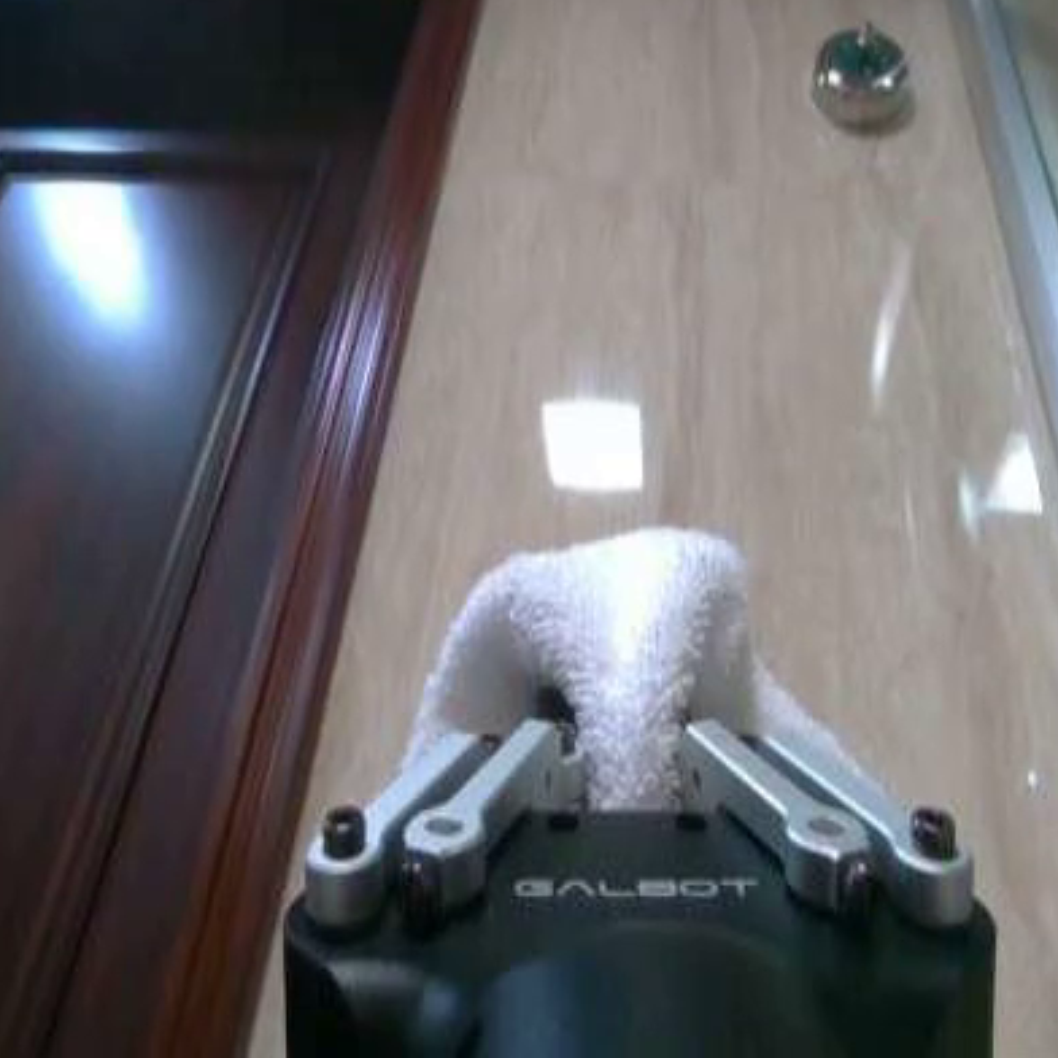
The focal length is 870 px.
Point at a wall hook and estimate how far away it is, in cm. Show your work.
Pixel: (862, 71)
Edges: (810, 85), (908, 71)
Size in pixels = √((908 - 810)² + (85 - 71)²) = 99 px
Physical size ≈ 9.4 cm
Distance from the camera = focal length × physical size / size in pixels = 870 × 9.4 / 99 = 82.6 cm
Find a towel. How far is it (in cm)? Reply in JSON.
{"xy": [611, 627], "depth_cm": 20.3}
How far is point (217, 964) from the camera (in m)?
0.489
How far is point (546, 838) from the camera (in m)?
0.146
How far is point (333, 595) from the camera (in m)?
0.601
